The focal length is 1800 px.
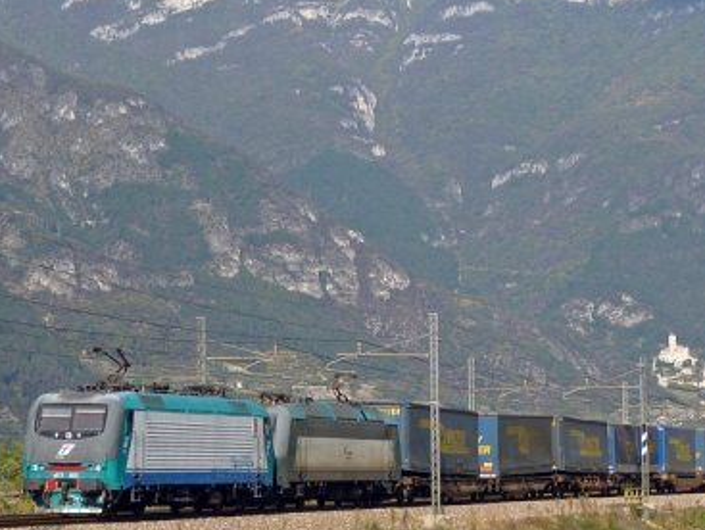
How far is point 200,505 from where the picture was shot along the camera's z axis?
65315 mm

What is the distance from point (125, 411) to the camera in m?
57.7

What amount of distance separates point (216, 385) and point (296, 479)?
18.8ft

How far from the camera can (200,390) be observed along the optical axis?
65846 mm

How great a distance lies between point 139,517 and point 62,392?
4927 mm

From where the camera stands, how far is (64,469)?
5797 cm

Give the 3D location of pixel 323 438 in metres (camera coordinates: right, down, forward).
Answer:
(-1.19, 7.15, 73.86)

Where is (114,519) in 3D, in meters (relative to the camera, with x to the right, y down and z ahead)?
(-7.80, 8.34, 58.62)

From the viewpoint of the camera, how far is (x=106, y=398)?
57.8 metres

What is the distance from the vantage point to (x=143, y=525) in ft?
173

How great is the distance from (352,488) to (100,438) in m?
22.1

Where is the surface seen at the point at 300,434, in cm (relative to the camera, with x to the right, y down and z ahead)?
(-208, 681, 7190)

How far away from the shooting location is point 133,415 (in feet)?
191

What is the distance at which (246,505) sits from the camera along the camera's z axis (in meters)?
69.0

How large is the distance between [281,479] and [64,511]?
13.0m

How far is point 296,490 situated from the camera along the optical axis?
239 ft

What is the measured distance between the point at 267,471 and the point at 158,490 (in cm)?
908
